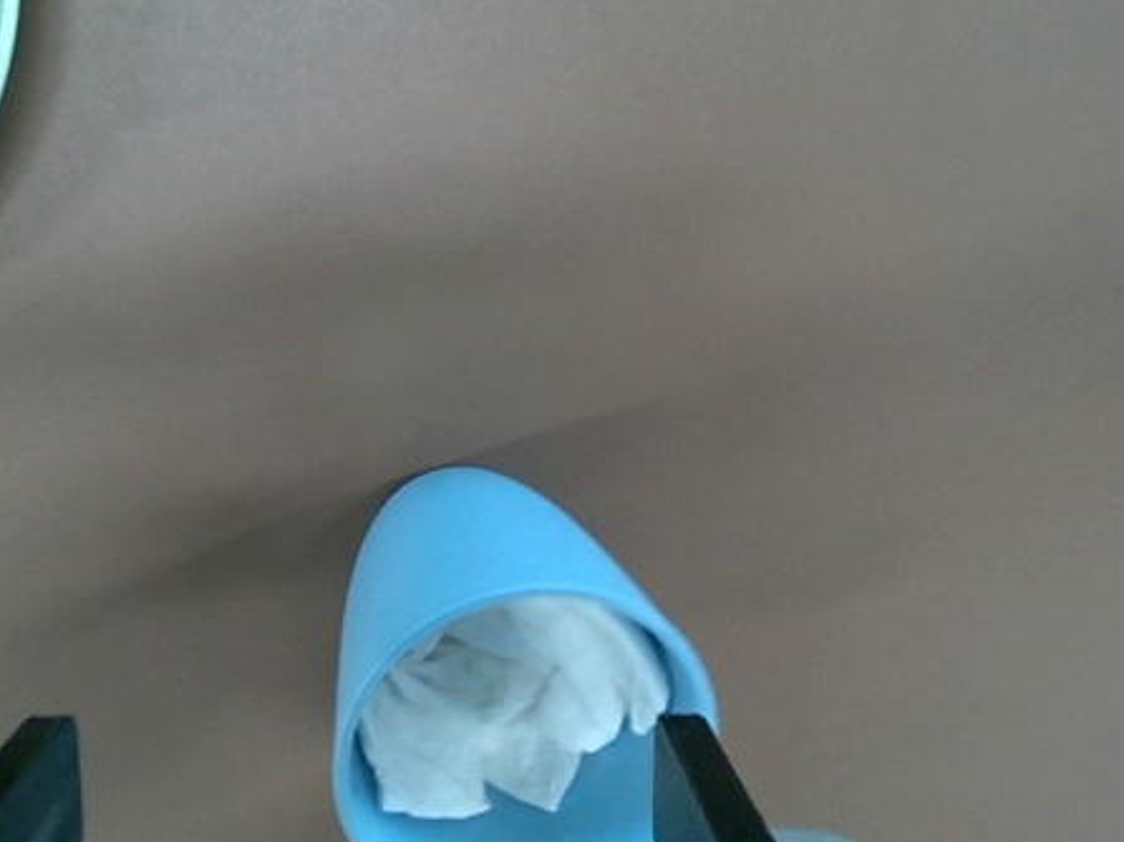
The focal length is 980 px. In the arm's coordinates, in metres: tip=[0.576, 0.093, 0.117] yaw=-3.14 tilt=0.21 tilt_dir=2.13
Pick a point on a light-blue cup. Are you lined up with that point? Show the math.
Light-blue cup: pixel (464, 543)
Going straight down, the gripper lands at: (361, 641)
Gap right in the picture ~ 0.025 m
Gap up in the picture ~ 0.006 m
Picture right, in the arm's axes = (cos(yaw), sin(yaw)) = (cos(-3.14), sin(-3.14)) = (-1.000, -0.002)
Picture up, in the arm's axes = (-sin(yaw), cos(yaw)) = (0.002, -1.000)
Move = gap right * picture right + gap up * picture up = 0.025 * (-1.000, -0.002) + 0.006 * (0.002, -1.000) = (-0.025, -0.006) m
New position = tip + move = (0.576, 0.093) + (-0.025, -0.006) = (0.551, 0.087) m
Distance to move = sqrt((-0.025)**2 + (-0.006)**2) = 0.026 m
Lined up (within 0.02 m)? 0.026 >= 0.02, so no
